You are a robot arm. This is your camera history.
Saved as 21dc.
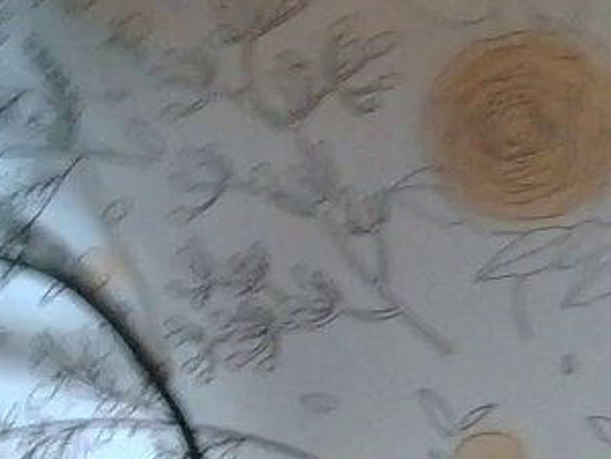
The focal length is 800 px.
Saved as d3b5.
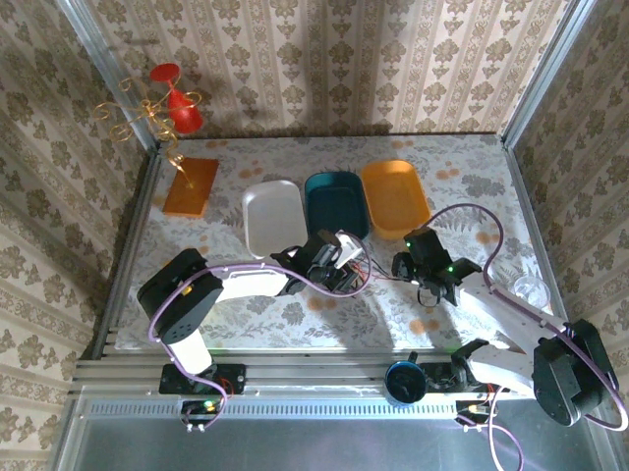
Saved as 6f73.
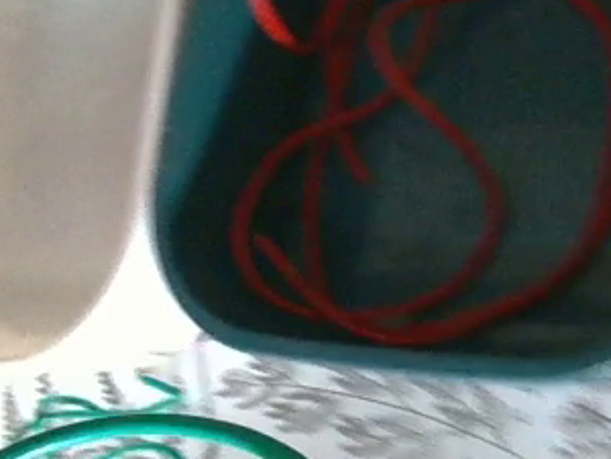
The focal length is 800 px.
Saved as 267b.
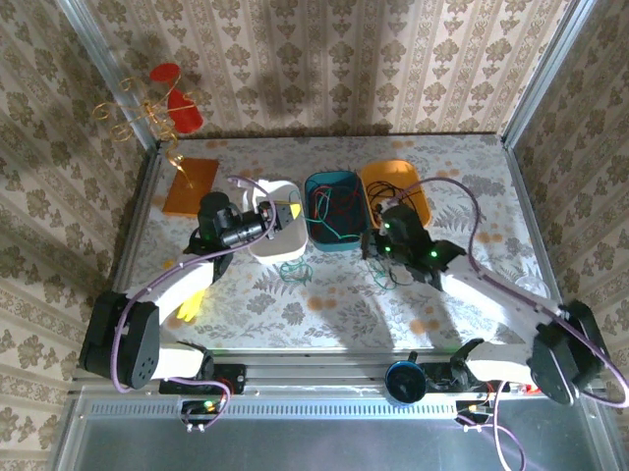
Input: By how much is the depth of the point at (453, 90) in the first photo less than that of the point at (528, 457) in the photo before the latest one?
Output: 65 mm.
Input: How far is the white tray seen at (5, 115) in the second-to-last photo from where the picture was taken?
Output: 384 mm.
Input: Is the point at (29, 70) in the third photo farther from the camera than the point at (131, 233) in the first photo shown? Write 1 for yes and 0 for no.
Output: 1
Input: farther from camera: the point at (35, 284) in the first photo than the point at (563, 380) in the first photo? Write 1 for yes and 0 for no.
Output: 1
